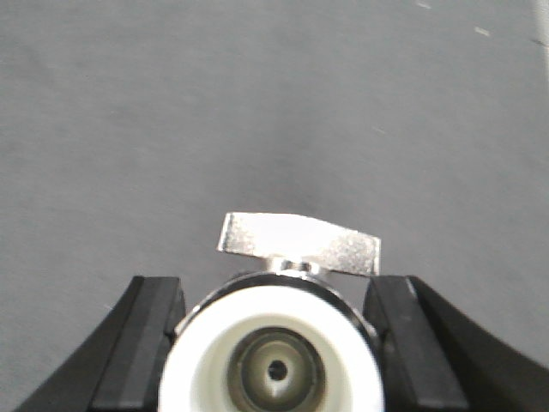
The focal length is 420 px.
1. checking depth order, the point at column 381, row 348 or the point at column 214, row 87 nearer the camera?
The point at column 381, row 348
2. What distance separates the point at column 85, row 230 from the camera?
Approx. 0.399 m
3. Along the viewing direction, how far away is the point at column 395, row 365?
Approx. 0.089 m
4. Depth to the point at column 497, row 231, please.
Approx. 0.416 m
